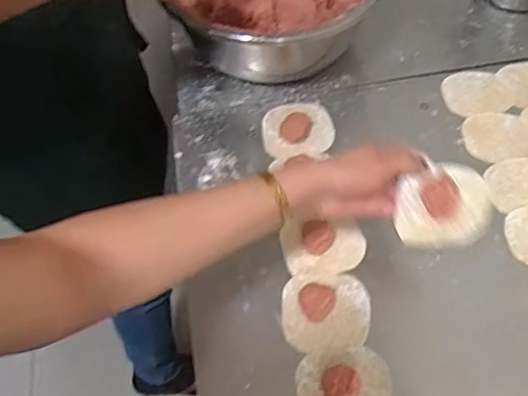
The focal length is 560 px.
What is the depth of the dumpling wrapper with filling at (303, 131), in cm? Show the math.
Opposite edges: (260, 132), (335, 132)
Real size ≈ 9.1 cm
Size in the image = 335 − 260 = 75 px
Depth = focal length × real size / size in the image = 560 × 9.1 / 75 = 67.9 cm
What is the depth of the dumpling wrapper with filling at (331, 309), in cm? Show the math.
Opposite edges: (280, 314), (371, 314)
Real size ≈ 8.9 cm
Size in the image = 371 − 280 = 91 px
Depth = focal length × real size / size in the image = 560 × 8.9 / 91 = 54.8 cm
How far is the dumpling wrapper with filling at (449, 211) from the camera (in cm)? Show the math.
Opposite edges: (394, 208), (493, 208)
Real size ≈ 9.2 cm
Size in the image = 493 − 394 = 99 px
Depth = focal length × real size / size in the image = 560 × 9.2 / 99 = 52.0 cm
